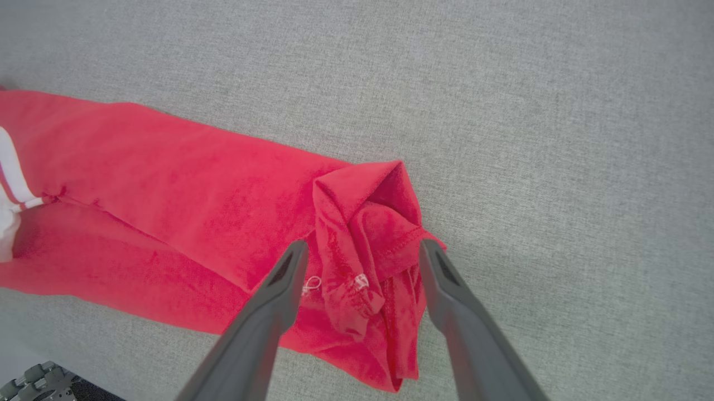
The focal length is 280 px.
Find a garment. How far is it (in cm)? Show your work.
Location: (168, 184)
Edge pixels: (188, 329), (231, 132)
Size in pixels = √((231 - 188)² + (329 - 132)²) = 202 px
Actual size ≈ 13.8 cm
Distance = focal length · actual size / size in pixels = 280 · 13.8 / 202 = 19.1 cm
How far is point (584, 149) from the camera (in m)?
0.173
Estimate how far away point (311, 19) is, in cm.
21.6
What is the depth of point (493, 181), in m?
0.173
